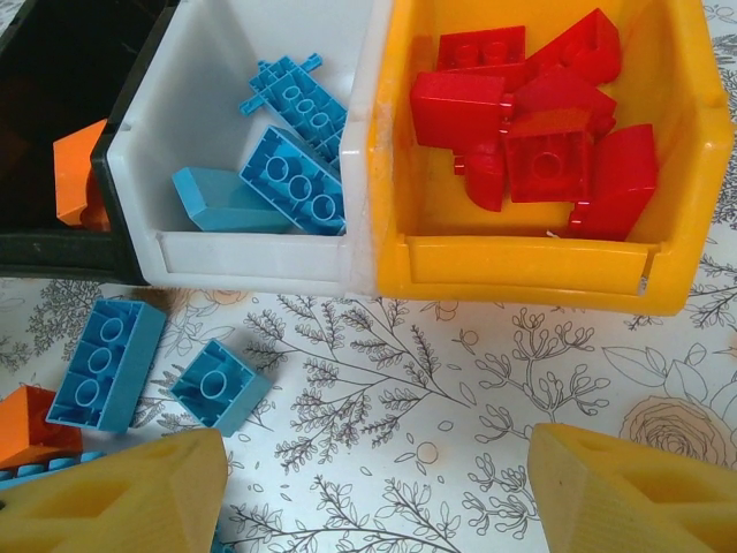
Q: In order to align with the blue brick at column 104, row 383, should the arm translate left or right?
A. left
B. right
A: A. left
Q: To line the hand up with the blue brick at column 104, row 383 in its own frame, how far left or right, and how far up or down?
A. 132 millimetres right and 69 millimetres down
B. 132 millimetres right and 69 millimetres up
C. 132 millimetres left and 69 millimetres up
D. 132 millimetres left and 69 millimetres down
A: D. 132 millimetres left and 69 millimetres down
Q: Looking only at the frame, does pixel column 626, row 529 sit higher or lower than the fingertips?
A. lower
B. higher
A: A. lower
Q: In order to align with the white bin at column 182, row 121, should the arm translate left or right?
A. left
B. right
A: A. left
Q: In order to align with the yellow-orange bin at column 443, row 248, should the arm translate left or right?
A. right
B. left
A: A. right
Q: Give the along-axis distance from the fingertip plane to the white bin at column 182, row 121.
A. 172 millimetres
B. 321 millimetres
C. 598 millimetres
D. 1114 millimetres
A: A. 172 millimetres
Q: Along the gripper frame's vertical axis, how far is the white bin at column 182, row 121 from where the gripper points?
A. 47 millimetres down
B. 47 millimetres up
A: B. 47 millimetres up
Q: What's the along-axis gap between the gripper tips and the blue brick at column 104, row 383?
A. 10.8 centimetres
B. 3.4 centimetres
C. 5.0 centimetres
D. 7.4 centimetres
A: A. 10.8 centimetres
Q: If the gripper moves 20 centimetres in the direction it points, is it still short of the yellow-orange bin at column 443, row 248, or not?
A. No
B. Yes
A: A. No
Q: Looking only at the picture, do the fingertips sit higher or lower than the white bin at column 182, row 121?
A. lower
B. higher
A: A. lower
